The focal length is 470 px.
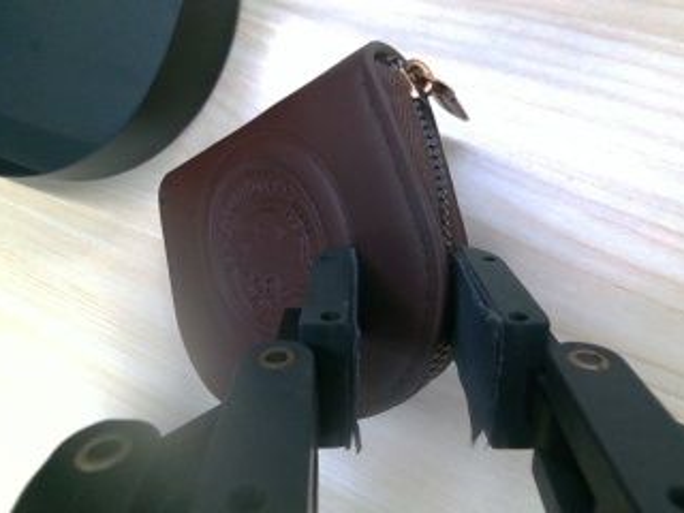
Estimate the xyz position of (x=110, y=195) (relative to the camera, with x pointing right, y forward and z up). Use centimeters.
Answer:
(-9.5, 19.5, 2.5)

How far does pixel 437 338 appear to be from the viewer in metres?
0.102

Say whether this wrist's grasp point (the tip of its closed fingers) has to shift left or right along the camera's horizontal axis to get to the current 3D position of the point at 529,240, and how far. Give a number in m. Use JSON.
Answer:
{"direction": "right", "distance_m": 0.050}

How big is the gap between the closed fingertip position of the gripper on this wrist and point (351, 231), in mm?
17

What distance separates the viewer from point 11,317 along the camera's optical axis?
0.215 metres

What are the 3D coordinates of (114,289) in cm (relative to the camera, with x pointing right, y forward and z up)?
(-9.6, 19.9, -1.4)

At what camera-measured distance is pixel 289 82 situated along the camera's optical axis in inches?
6.73

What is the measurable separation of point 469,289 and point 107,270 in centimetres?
16.5

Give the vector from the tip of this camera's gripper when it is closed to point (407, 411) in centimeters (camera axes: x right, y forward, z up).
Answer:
(1.0, 6.0, -5.1)

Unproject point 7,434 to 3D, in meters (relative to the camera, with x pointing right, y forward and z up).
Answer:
(-0.157, 0.223, -0.084)

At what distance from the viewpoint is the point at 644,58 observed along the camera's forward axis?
14.0cm

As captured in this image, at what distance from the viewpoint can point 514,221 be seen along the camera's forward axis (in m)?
0.156

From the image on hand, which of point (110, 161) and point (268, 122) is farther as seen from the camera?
point (110, 161)

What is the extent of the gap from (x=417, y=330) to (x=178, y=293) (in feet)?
0.335

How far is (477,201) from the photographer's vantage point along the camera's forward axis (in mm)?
158

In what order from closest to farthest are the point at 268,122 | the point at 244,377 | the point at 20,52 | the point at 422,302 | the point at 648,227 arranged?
the point at 244,377 → the point at 422,302 → the point at 268,122 → the point at 648,227 → the point at 20,52

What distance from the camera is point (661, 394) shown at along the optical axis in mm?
149

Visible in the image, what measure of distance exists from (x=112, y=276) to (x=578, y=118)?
0.188 metres

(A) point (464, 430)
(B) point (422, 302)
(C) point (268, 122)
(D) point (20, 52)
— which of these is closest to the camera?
(B) point (422, 302)

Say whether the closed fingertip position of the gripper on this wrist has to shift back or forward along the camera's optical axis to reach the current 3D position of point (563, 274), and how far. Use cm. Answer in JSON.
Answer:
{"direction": "forward", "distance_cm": 4.1}

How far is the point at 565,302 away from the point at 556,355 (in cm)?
9.4

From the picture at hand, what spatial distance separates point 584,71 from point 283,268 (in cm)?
11.4

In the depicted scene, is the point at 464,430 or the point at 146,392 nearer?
the point at 464,430

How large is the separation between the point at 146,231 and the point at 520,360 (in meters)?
0.162

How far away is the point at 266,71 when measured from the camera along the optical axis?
0.173 m

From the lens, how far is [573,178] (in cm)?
14.9

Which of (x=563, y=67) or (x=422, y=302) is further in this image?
(x=563, y=67)
